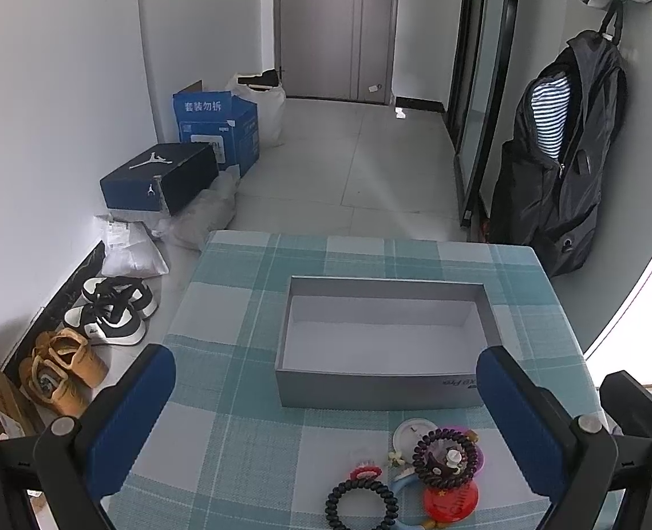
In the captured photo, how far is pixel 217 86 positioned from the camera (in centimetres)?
162.4

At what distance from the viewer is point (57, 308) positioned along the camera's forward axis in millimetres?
795

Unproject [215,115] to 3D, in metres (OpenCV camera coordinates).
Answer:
(-0.438, -0.587, 1.260)

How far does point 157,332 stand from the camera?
2.748ft

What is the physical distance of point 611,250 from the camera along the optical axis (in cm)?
45.0

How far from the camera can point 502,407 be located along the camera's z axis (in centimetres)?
8.7

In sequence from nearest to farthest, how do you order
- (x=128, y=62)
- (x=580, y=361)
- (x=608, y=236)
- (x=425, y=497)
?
(x=425, y=497) < (x=580, y=361) < (x=608, y=236) < (x=128, y=62)

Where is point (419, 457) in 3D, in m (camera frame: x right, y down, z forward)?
(0.070, 0.145, 0.230)

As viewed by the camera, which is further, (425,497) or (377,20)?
(377,20)

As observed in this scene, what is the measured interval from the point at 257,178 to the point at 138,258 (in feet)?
2.200

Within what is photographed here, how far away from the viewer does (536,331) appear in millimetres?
340

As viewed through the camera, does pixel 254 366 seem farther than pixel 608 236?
No

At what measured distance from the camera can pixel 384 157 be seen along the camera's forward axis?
5.446 ft

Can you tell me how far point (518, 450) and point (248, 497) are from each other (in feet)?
0.733

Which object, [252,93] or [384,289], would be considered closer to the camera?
[384,289]

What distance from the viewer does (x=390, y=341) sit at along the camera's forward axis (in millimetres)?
334

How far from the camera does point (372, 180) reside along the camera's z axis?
148.2 cm

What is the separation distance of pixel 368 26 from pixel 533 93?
2.102m

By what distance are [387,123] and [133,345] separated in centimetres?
186.5

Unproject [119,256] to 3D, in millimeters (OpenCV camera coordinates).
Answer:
(-627, -22, 944)

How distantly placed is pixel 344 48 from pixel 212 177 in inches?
64.14

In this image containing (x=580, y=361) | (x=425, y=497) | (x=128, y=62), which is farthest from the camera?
(x=128, y=62)

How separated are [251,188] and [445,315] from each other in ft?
3.930
